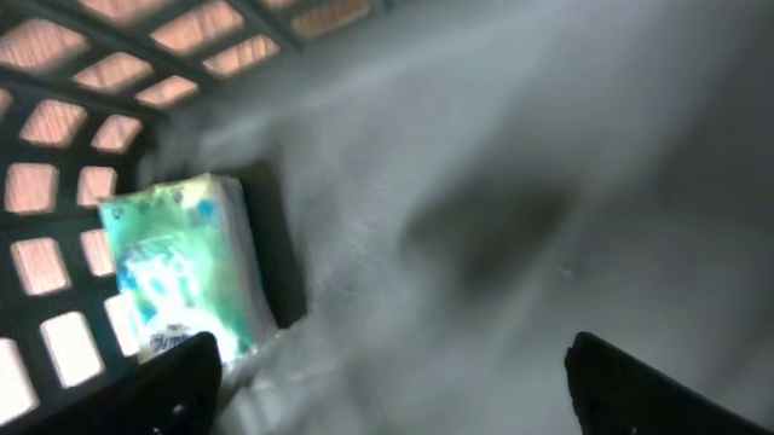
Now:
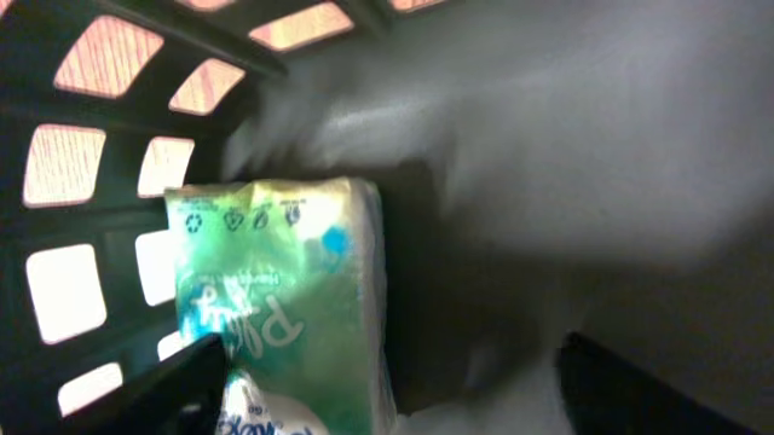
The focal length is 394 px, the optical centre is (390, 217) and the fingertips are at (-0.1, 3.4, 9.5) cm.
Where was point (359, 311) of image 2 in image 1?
[228, 248]
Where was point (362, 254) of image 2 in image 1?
[224, 214]
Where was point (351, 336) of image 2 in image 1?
[226, 263]
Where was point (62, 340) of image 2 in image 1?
[38, 293]
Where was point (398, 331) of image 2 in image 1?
[270, 271]
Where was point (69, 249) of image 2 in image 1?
[38, 240]
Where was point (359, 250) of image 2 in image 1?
[222, 212]
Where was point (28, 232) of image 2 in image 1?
[9, 230]
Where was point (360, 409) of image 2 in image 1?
[239, 308]
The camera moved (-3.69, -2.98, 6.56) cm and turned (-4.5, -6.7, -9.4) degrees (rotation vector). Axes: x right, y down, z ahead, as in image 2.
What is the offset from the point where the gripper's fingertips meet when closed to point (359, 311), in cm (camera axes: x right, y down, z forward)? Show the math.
In image 1: (228, 248)
Lens distortion: small
Corrected for the turn = (228, 248) rotated by (4.5, 6.7, 9.4) degrees = (279, 194)
Parallax in y = 194 - 311 = -117 px
Pixels from centre = 194 - 217 = -23 px
Depth = (focal length × move down - pixels from centre × move ahead) / parallax = (394 × (-2.98) - (-23) × 6.56) / (-117) = (-1174.12 - (-150.88)) / (-117) = -1023.24 / (-117) = 8.7 cm
Right of the camera = (x - centre x) × depth / focal length = (359 - 390) × 8.7 / 394 = -0.7 cm
Down from the camera = (y - centre y) × depth / focal length = (311 - 217) × 8.7 / 394 = 2.1 cm
Offset = (right, down, depth) - fingertips = (-0.7, 2.1, 8.7) - (-0.1, 3.4, 9.5) = (-0.6, -1.3, -0.8) cm
Between the fingers? maybe
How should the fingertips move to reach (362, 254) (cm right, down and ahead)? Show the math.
In image 1: (224, 214)
Lens distortion: small
Corrected for the turn = (224, 214) rotated by (4.5, 6.7, 9.4) degrees = (280, 161)
Parallax in y = 161 - 254 = -93 px
Pixels from centre = 161 - 217 = -56 px
Depth = (focal length × move down - pixels from centre × move ahead) / parallax = (394 × (-2.98) - (-56) × 6.56) / (-93) = (-1174.12 - (-367.36)) / (-93) = -806.76 / (-93) = 8.7 cm
Right of the camera = (x - centre x) × depth / focal length = (362 - 390) × 8.7 / 394 = -0.6 cm
Down from the camera = (y - centre y) × depth / focal length = (254 - 217) × 8.7 / 394 = 0.8 cm
Offset = (right, down, depth) - fingertips = (-0.6, 0.8, 8.7) - (-0.1, 3.4, 9.5) = (-0.5, -2.6, -0.8) cm
Between the fingers? no
